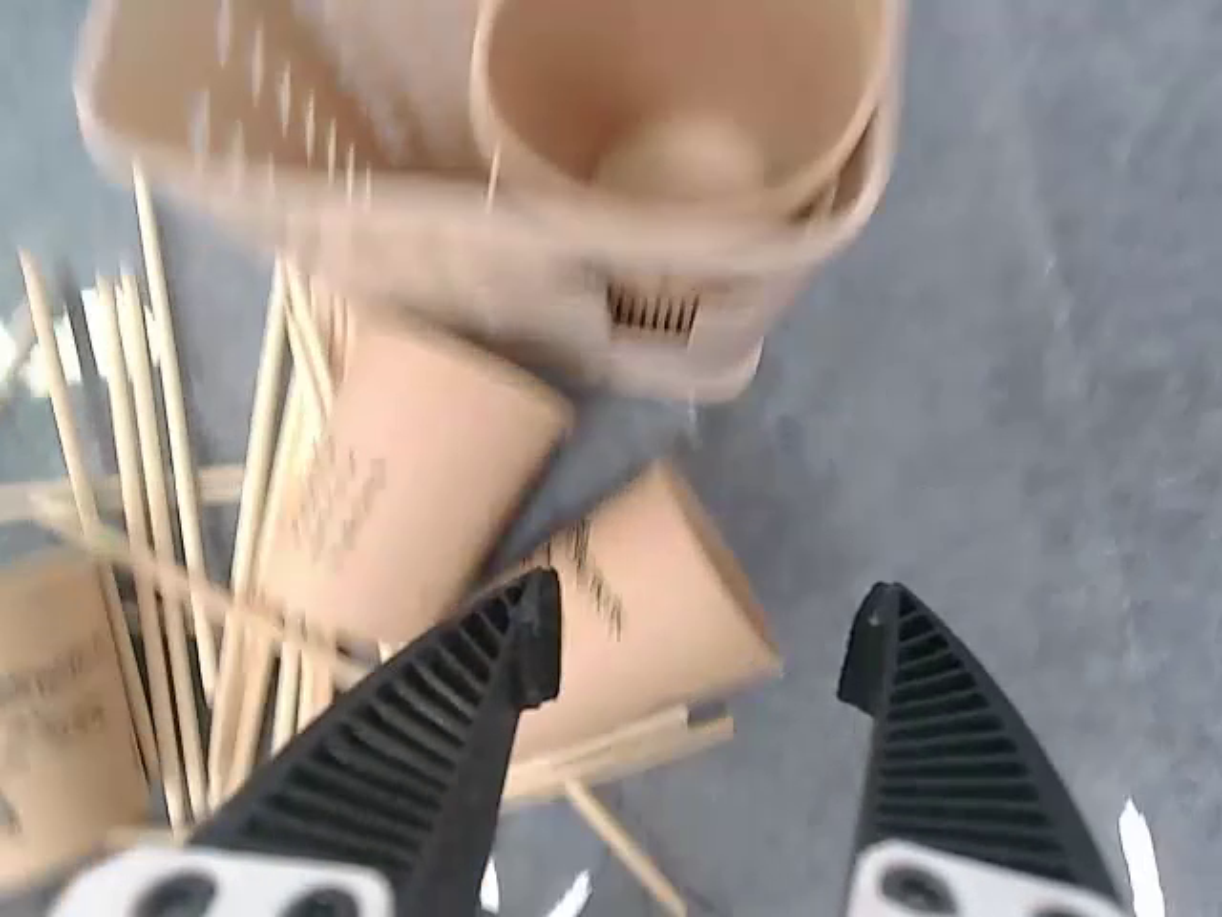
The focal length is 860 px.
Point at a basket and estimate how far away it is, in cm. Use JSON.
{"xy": [291, 119], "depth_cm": 22.4}
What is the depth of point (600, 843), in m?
0.297
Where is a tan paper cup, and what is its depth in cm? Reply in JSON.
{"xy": [73, 784], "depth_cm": 25.6}
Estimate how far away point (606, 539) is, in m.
0.240
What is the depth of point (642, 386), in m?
0.314
